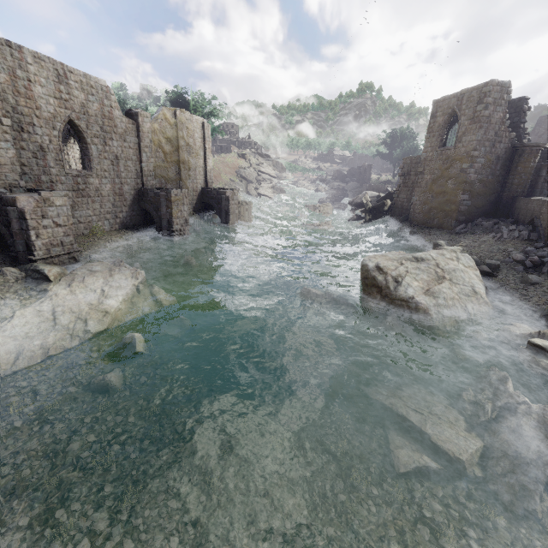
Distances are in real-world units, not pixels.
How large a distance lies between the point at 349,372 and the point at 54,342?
10.6m

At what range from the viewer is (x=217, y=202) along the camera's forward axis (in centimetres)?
3019

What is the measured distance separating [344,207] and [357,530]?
4495 centimetres

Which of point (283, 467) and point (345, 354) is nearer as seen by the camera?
point (283, 467)

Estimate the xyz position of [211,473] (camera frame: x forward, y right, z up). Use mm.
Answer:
(6754, -1551, -4907)

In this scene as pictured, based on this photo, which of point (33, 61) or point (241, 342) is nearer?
point (241, 342)

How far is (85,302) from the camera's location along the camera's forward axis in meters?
11.3

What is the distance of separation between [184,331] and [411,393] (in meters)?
8.97

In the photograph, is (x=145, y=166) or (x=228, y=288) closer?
(x=228, y=288)

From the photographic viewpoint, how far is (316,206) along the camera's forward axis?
36969mm

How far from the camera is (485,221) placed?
2231cm

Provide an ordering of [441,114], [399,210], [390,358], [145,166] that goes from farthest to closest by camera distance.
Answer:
[399,210]
[441,114]
[145,166]
[390,358]

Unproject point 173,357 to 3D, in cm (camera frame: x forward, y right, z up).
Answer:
(1034, -380, -315)

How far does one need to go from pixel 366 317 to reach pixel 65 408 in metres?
11.8

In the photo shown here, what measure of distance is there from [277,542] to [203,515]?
166 cm

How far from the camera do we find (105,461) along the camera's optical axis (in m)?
6.68

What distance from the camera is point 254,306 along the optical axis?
1468 centimetres

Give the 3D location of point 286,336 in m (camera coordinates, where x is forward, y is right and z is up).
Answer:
(12.55, 0.57, -2.84)

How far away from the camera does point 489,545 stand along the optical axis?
5578 millimetres

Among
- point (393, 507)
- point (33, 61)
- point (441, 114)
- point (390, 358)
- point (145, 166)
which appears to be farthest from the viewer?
point (441, 114)

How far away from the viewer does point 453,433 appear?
7.52m

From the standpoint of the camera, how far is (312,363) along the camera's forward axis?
10883mm

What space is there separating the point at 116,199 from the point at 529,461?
2455 cm
